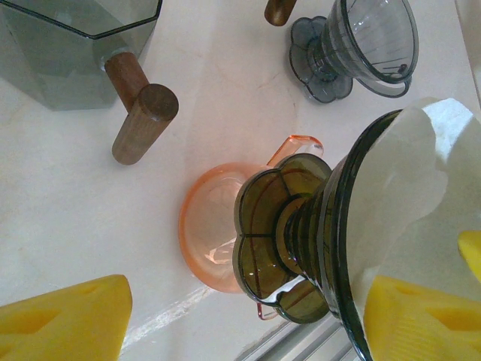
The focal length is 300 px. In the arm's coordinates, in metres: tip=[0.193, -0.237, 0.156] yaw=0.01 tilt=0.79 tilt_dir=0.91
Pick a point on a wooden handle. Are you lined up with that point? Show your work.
Wooden handle: at (143, 120)
Spot straight below the gripper: (141, 254)
Offset right in the image ≈ -0.022 m
Offset up in the image ≈ 0.069 m
Image right, in the arm's axes = (cos(yaw), sin(yaw)) = (cos(0.01), sin(0.01)) = (1.000, 0.010)
Image up, in the arm's axes = (-sin(yaw), cos(yaw)) = (-0.010, 1.000)
Move = offset right * image right + offset up * image up = -0.022 * (1.000, 0.010) + 0.069 * (-0.010, 1.000) = (-0.023, 0.069) m
Goal = tip + move = (0.193, -0.237) + (-0.023, 0.069) = (0.170, -0.168) m
Length of the move = sqrt((-0.023)^2 + 0.069^2) = 0.073 m
Lined up (within 0.02 m)? 0.073 >= 0.02, so no
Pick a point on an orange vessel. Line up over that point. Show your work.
Orange vessel: at (207, 226)
Spot straight below the gripper: (141, 254)
Offset right in the image ≈ 0.048 m
Offset up in the image ≈ 0.020 m
Image right, in the arm's axes = (cos(yaw), sin(yaw)) = (cos(0.01), sin(0.01)) = (1.000, 0.010)
Image up, in the arm's axes = (-sin(yaw), cos(yaw)) = (-0.010, 1.000)
Move = offset right * image right + offset up * image up = 0.048 * (1.000, 0.010) + 0.020 * (-0.010, 1.000) = (0.048, 0.020) m
Goal = tip + move = (0.193, -0.237) + (0.048, 0.020) = (0.241, -0.217) m
Length of the move = sqrt(0.048^2 + 0.020^2) = 0.052 m
Lined up already (within 0.02 m)? 0.052 >= 0.02, so no
